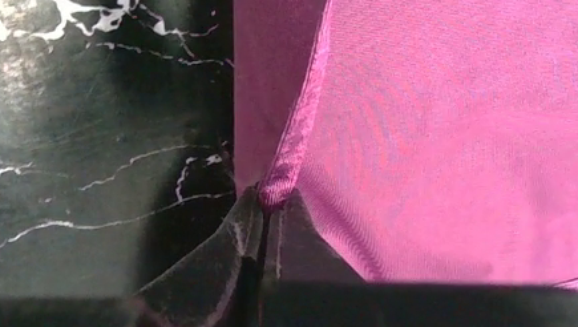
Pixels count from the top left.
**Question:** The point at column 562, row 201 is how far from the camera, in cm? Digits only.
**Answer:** 23.4

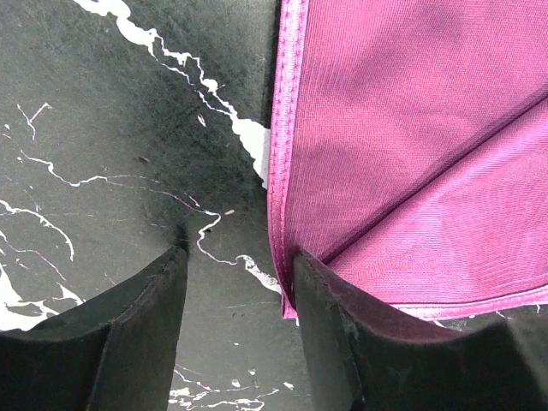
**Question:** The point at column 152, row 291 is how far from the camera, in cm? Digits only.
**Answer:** 9.4

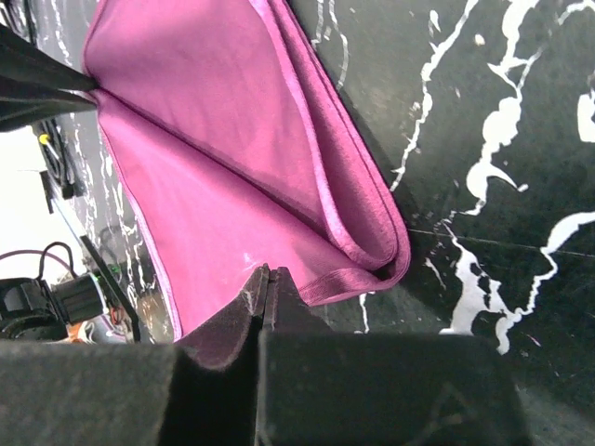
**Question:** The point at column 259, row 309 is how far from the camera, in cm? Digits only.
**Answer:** 9.8

